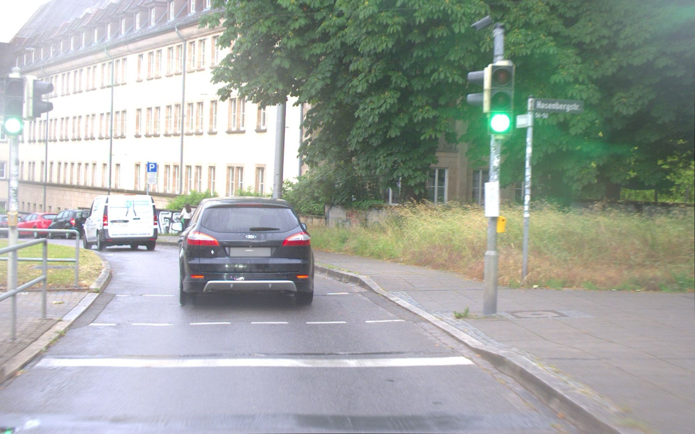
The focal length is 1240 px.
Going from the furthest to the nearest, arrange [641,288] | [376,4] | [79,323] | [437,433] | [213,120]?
[213,120], [376,4], [641,288], [79,323], [437,433]

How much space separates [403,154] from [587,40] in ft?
22.3

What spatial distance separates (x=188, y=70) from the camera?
79.6m

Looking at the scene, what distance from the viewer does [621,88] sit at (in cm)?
3081

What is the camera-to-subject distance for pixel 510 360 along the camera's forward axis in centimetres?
1061

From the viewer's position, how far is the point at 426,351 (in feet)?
40.4

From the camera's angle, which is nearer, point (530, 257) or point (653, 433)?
point (653, 433)

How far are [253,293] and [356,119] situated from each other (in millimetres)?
21673

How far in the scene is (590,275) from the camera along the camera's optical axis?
1926 centimetres

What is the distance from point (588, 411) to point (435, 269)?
15415 millimetres

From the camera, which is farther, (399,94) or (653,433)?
(399,94)

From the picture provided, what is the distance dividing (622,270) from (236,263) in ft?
23.4

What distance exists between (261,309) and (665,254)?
705 cm

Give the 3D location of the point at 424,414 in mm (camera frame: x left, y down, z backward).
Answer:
(-571, 1438, -8896)

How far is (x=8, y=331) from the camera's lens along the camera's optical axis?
513 inches

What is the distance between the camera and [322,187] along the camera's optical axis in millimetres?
53162

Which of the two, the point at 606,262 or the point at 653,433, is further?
the point at 606,262

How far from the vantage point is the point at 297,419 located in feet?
27.9

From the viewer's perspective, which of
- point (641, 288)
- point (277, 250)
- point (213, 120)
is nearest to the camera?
point (277, 250)

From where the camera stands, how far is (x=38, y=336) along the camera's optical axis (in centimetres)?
1278

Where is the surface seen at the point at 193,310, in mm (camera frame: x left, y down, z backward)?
(1979, 1270, -16217)

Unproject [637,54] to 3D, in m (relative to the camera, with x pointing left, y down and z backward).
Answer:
(-6.82, -3.65, -28.88)

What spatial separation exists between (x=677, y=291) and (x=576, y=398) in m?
10.4
